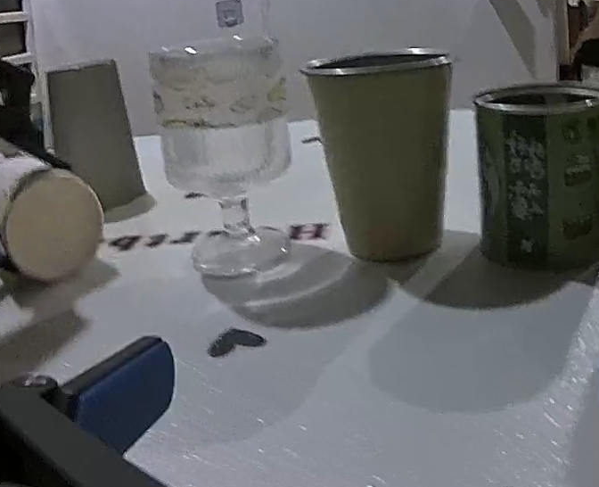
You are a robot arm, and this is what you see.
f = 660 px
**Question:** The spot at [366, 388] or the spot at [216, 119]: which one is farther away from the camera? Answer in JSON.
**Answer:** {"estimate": "spot at [216, 119]"}

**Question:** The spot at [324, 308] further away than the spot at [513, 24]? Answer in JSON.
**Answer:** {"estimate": false}

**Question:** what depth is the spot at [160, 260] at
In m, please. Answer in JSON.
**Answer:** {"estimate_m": 0.391}

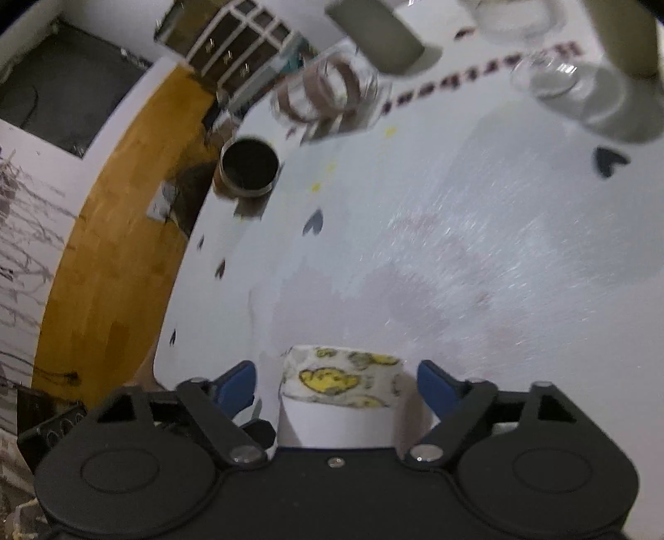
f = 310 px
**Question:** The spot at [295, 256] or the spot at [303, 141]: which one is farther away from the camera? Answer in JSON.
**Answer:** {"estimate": "spot at [303, 141]"}

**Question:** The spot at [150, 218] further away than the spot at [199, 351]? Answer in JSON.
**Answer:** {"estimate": true}

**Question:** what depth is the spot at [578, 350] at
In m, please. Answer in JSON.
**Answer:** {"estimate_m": 0.109}

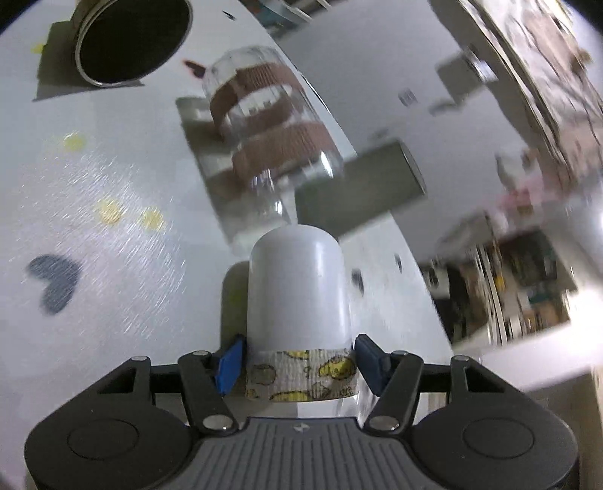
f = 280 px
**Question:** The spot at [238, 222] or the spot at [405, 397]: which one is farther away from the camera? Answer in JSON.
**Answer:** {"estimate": "spot at [238, 222]"}

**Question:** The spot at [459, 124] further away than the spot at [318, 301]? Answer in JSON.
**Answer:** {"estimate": true}

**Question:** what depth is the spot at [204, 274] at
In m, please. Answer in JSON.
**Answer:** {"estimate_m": 0.165}

